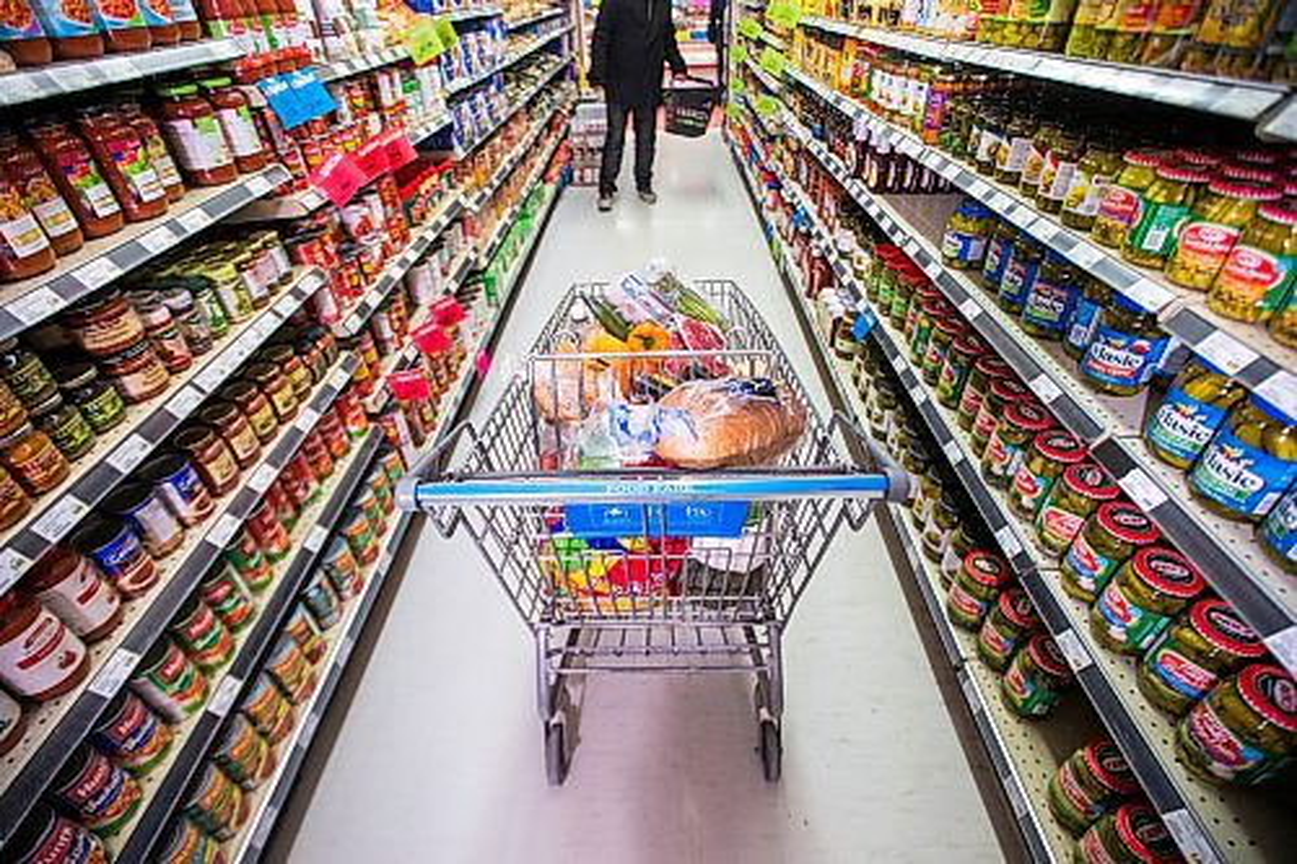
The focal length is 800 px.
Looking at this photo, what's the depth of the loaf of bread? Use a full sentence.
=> From the lens, the loaf of bread is about 0.95 m away.
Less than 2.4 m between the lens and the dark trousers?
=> Nope
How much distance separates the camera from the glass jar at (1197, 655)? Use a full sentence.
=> Along the camera's viewing axis, the glass jar at (1197, 655) is 0.90 m out.
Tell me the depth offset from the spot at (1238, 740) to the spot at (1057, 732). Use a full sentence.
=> The depth gap between the spot at (1238, 740) and the farther spot at (1057, 732) is 0.38 m.
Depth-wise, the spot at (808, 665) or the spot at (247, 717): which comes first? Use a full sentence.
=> Between the spot at (808, 665) and the spot at (247, 717), the lens is nearest to the spot at (247, 717).
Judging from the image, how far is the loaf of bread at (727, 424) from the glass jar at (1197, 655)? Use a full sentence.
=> The distance of the loaf of bread at (727, 424) from the glass jar at (1197, 655) is about 0.59 m.
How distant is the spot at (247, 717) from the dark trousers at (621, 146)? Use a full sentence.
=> The direct distance between the dark trousers at (621, 146) and the spot at (247, 717) works out to 3.70 m.
